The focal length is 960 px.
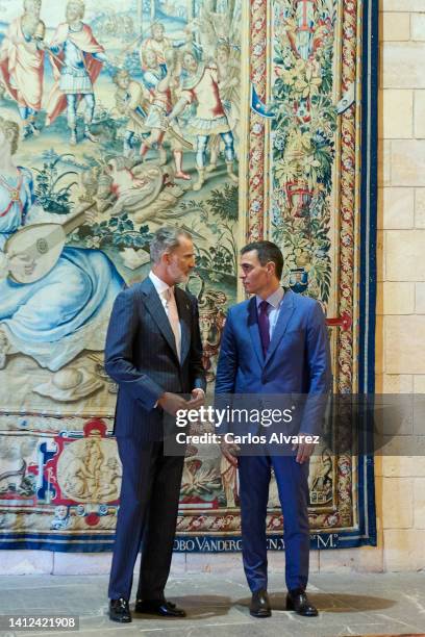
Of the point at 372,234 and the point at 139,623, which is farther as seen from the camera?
the point at 372,234

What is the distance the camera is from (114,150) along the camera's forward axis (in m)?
5.34

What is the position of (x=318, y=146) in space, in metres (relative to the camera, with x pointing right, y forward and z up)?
(0.61, 5.57, 1.00)

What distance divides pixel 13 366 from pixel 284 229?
172 centimetres

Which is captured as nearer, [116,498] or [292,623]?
[292,623]

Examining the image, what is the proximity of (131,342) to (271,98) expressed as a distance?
1994mm

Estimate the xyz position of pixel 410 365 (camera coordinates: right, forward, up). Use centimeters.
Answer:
(117, 564, -28)

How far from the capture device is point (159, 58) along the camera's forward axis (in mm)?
5391

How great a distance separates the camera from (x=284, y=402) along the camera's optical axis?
4406 millimetres

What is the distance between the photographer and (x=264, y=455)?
4430 mm

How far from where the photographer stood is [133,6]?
17.6 ft

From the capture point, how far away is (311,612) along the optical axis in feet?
14.2

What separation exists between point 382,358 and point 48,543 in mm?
2175

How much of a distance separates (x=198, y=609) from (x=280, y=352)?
127cm

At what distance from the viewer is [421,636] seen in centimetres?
401

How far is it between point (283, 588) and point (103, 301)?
1826 millimetres

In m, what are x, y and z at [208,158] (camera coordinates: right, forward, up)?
(-0.02, 5.46, 0.91)

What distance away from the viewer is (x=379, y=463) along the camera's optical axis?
5.60 meters

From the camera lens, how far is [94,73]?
5316 millimetres

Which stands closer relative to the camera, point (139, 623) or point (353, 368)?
point (139, 623)

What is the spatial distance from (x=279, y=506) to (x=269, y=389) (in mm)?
1293
